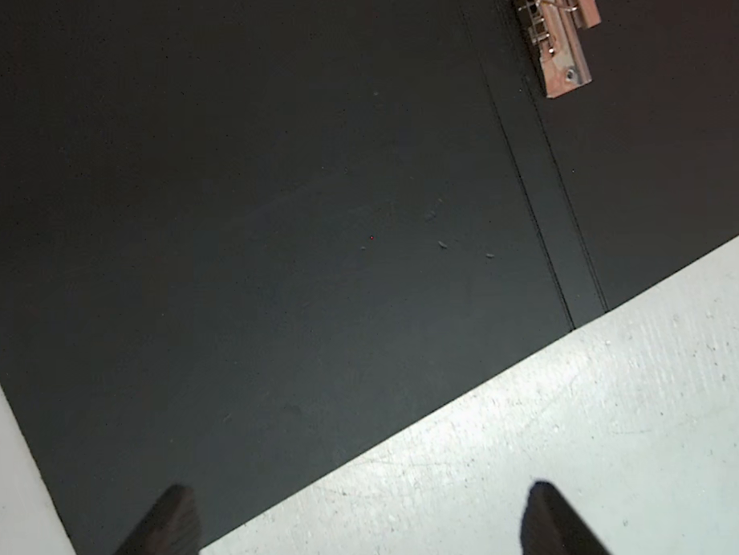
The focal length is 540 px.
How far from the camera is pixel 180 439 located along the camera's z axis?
0.747ft

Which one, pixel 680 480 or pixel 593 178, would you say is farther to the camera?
pixel 680 480

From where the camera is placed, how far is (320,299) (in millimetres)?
240

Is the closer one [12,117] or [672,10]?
[12,117]

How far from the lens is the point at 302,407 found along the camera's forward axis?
24.1 cm

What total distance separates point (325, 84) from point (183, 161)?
0.069 m

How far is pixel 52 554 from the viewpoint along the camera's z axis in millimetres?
218

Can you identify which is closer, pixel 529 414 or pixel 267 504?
pixel 267 504

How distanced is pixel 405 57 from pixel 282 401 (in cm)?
15.5

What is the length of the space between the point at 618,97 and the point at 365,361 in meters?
0.180

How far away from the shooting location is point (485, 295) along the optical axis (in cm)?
26.2

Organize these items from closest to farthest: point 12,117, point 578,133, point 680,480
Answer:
point 12,117, point 578,133, point 680,480

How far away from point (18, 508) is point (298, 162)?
16.8 cm

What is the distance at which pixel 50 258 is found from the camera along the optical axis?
0.683ft

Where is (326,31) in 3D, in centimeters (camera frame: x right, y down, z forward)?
(-1.9, -10.3, 23.1)

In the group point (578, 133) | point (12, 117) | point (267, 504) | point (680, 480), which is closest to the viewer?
point (12, 117)

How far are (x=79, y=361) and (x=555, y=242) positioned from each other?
0.220m

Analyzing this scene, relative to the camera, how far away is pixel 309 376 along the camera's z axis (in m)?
0.241

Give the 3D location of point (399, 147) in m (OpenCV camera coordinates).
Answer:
(0.014, -0.057, 0.244)

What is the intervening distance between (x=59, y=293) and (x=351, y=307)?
4.69 inches

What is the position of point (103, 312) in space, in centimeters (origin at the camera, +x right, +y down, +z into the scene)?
(-10.8, 1.2, 21.5)

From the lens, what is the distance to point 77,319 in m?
0.213

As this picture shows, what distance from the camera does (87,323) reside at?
0.214 meters
